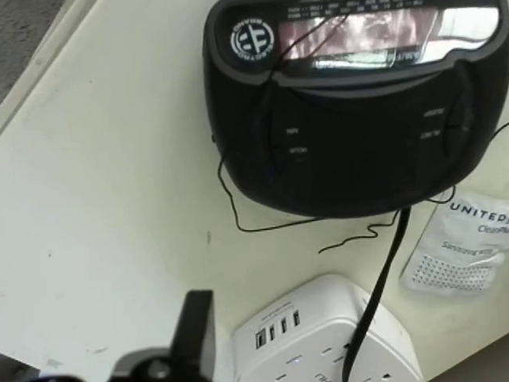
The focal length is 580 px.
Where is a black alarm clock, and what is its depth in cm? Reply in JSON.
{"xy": [358, 80], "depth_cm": 24.7}
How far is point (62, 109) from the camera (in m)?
0.291
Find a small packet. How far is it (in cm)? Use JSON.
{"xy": [478, 224], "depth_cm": 36.4}
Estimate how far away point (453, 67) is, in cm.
24.9
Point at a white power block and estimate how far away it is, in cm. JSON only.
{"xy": [291, 341], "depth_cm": 36.5}
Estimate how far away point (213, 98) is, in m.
0.259
